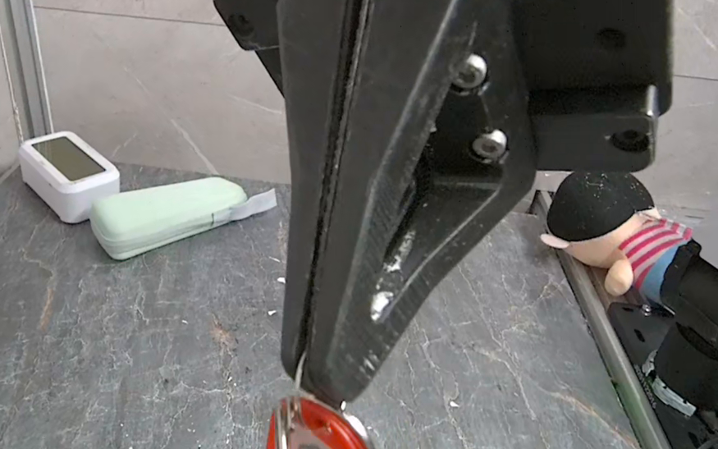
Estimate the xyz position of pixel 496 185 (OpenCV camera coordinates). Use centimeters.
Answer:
(3.1, -0.9, 13.2)

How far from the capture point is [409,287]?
0.116 meters

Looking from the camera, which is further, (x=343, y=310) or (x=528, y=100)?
(x=528, y=100)

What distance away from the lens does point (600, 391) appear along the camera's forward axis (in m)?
0.548

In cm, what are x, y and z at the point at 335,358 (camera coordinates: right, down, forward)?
(-0.5, 2.1, 9.8)

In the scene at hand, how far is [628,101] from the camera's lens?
0.420ft

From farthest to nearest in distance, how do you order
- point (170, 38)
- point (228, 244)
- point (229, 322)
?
point (170, 38), point (228, 244), point (229, 322)

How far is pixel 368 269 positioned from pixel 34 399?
45.1 cm

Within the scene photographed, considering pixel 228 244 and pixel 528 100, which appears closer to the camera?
pixel 528 100

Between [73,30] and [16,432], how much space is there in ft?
1.617

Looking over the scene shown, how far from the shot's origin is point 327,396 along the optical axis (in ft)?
0.330

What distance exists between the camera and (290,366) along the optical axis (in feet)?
0.328

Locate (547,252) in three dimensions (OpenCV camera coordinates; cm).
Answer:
(22.0, 2.7, 70.1)

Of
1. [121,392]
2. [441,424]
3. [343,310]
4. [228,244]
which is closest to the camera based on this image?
[343,310]

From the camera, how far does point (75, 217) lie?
0.605 metres

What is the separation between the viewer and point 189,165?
2.590ft

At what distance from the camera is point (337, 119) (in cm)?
10.6

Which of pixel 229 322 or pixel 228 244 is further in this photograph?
pixel 228 244

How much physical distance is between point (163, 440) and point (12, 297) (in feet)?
0.734

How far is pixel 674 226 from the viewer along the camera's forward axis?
2.081 ft

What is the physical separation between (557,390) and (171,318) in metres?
0.363

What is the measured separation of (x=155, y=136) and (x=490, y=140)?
28.71 inches

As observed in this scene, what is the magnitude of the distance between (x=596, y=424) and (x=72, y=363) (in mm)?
456
